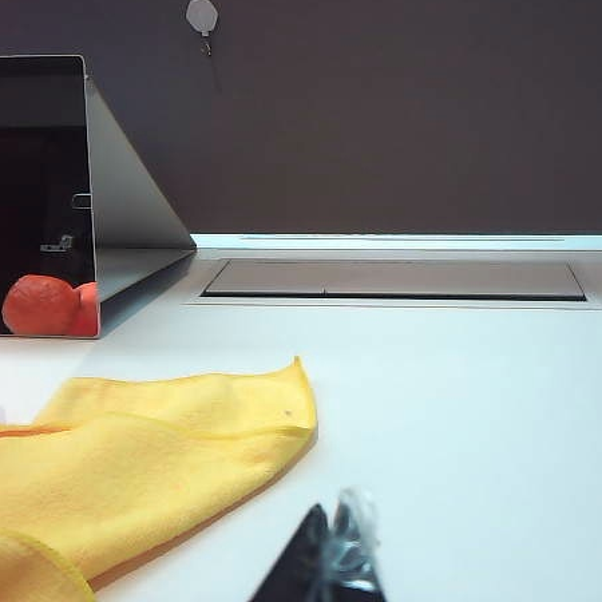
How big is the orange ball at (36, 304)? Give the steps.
Physical span ≈ 6.6 cm
Edge pixels: (3, 304), (79, 304)
Span in pixels = 79 - 3 = 76 px
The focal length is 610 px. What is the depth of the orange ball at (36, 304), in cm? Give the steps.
Distance = focal length × physical span / span in pixels = 610 × 6.6 / 76 = 53.0 cm
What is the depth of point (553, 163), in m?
0.655
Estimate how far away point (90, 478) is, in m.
0.324
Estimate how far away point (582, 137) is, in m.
0.642
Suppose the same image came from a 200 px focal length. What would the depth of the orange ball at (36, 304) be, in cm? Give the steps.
Distance = focal length × physical span / span in pixels = 200 × 6.6 / 76 = 17.4 cm
